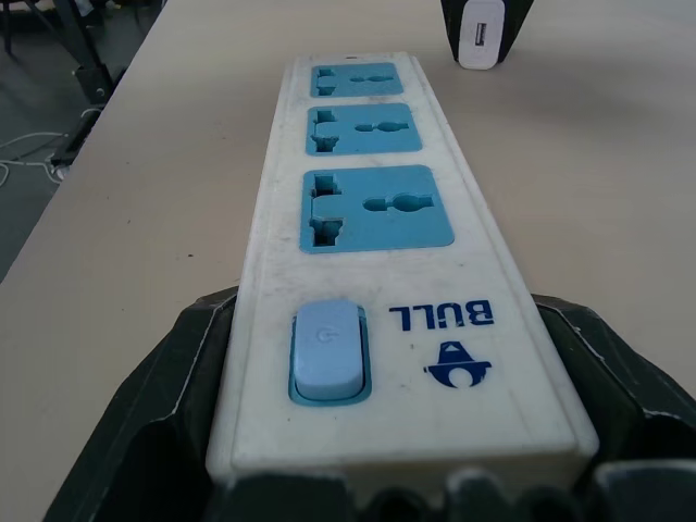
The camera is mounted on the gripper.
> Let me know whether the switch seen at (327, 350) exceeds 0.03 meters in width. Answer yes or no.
no
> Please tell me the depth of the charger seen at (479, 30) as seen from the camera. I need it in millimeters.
approximately 231 millimeters
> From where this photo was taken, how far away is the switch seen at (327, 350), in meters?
approximately 0.066 meters
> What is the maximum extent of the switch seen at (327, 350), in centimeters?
approximately 1.6 centimeters
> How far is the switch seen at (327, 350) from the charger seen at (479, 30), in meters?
approximately 0.228 meters
